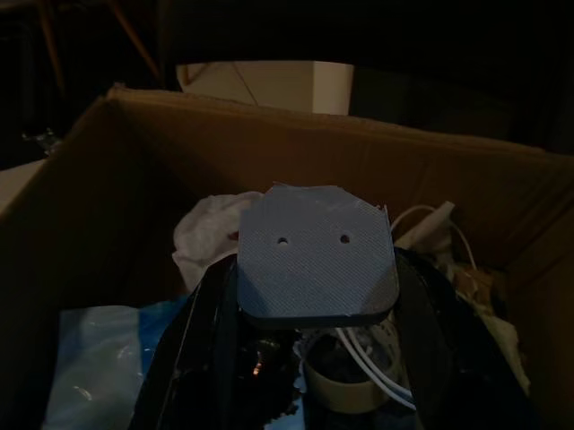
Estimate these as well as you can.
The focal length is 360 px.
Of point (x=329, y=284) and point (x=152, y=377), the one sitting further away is point (x=329, y=284).
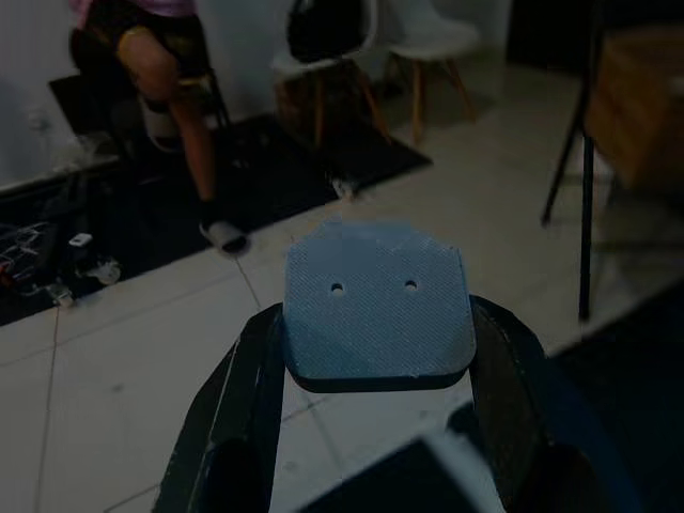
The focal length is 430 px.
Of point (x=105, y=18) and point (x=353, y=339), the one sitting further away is point (x=105, y=18).
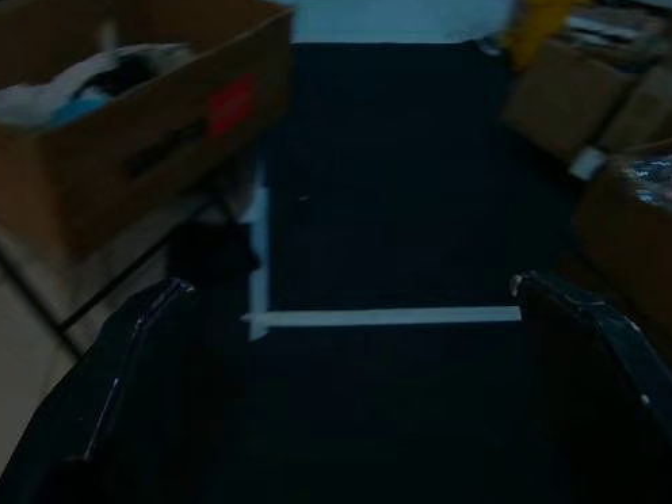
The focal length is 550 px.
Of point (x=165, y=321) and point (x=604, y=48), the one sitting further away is point (x=604, y=48).
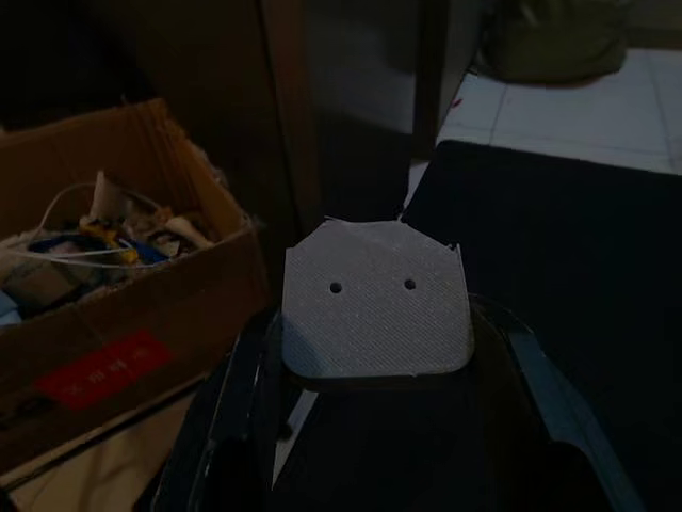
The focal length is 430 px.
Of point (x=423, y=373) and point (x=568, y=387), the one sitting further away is point (x=423, y=373).
